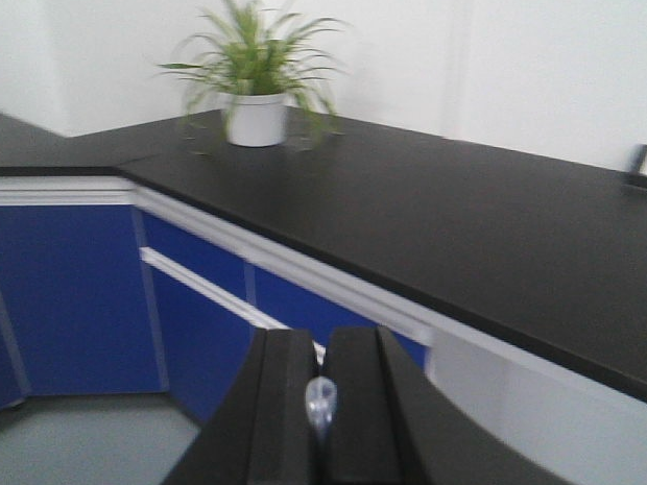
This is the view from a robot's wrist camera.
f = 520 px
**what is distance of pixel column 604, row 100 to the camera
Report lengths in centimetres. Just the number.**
109.8

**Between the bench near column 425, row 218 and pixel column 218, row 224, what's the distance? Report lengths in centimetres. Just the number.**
37.5

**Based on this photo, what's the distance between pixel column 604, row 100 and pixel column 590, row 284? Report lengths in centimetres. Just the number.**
59.7

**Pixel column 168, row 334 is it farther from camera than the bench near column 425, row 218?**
Yep.

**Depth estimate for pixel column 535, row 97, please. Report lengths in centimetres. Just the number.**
118.5

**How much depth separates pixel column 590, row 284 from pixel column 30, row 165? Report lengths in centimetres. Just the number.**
43.2

